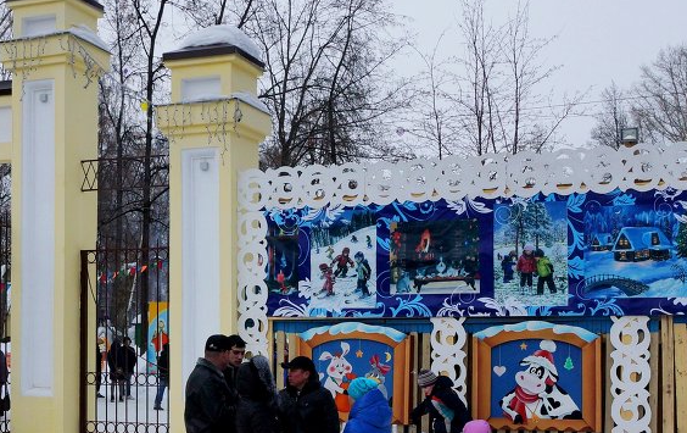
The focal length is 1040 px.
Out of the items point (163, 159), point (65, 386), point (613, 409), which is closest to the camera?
point (613, 409)

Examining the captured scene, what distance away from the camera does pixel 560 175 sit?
1032 cm

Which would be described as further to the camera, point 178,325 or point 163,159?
point 163,159

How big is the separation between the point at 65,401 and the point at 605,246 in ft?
20.2

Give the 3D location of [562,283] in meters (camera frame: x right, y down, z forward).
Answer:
(2.08, 0.65, 10.24)

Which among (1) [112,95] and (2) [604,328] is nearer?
(2) [604,328]

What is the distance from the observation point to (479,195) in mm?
10586

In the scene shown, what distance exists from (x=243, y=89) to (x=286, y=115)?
14.3 metres

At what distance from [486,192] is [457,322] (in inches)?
52.2

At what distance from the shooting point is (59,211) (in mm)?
11967

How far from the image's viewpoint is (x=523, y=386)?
1025cm

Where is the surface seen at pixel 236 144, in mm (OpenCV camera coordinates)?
(-1181, -792, 11497)

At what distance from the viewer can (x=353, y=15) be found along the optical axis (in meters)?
25.1

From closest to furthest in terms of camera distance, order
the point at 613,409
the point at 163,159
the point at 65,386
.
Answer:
the point at 613,409
the point at 65,386
the point at 163,159

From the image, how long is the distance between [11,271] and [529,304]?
603cm

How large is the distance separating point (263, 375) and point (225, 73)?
17.0ft

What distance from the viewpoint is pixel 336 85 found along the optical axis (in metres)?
25.1

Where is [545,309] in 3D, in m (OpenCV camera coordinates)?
(1.93, 0.90, 10.27)

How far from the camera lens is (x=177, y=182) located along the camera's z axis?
1156 centimetres

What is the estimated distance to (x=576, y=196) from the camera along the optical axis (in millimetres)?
10263

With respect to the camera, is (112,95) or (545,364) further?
(112,95)

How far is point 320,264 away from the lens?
11144 millimetres

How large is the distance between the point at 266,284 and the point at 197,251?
2.79ft
